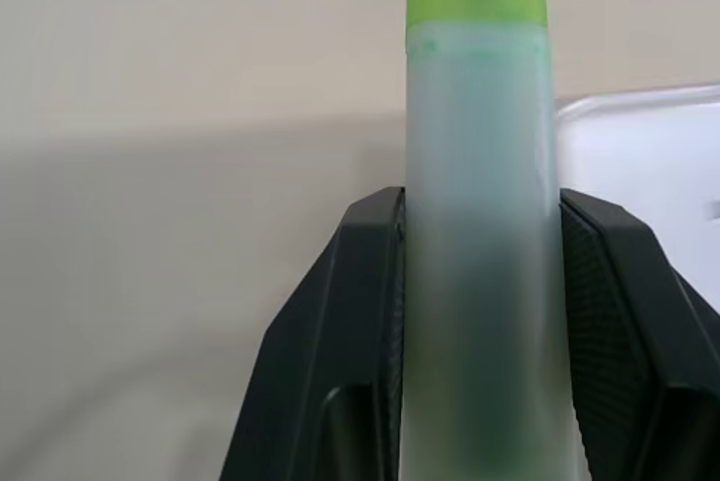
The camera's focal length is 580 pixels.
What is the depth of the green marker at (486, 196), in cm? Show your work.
True size ≈ 2.3 cm
Edges: (407, 196), (557, 196)
Apparent size = 557 - 407 = 150 px
Distance from the camera = focal length × true size / apparent size = 580 × 2.3 / 150 = 8.9 cm
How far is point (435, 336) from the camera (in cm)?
8.3
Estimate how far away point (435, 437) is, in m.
0.08
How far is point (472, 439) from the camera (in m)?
0.08
